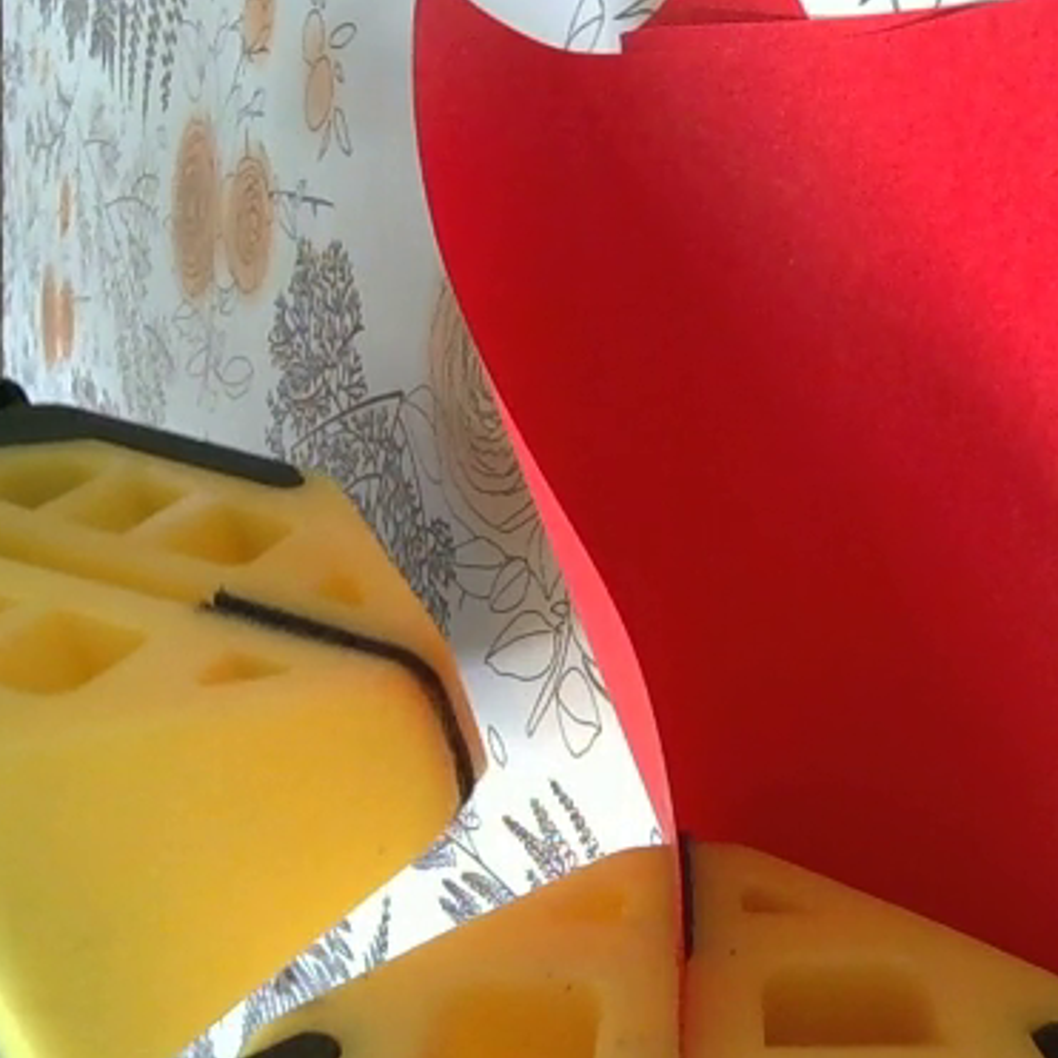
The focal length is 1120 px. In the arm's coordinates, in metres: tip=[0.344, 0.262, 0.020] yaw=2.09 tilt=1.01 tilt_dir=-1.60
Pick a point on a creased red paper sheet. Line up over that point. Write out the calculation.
Creased red paper sheet: pixel (942, 363)
Going straight down, the gripper lands at: (769, 875)
Error right in the picture ≈ 0.025 m
Error up in the picture ≈ 0.043 m
Picture right, in the arm's axes = (cos(yaw), sin(yaw)) = (cos(2.09), sin(2.09)) = (-0.496, 0.868)
Picture up, in the arm's axes = (-sin(yaw), cos(yaw)) = (-0.868, -0.496)
Move = error right * picture right + error up * picture up = 0.025 * (-0.496, 0.868) + 0.043 * (-0.868, -0.496) = (-0.050, 0.000) m
Target = tip + move = (0.344, 0.262) + (-0.050, 0.000) = (0.294, 0.262) m
Distance to move = sqrt((-0.050)^2 + 0.000^2) = 0.050 m
Lined up before moving (within 0.02 m)? 0.050 >= 0.02, so no
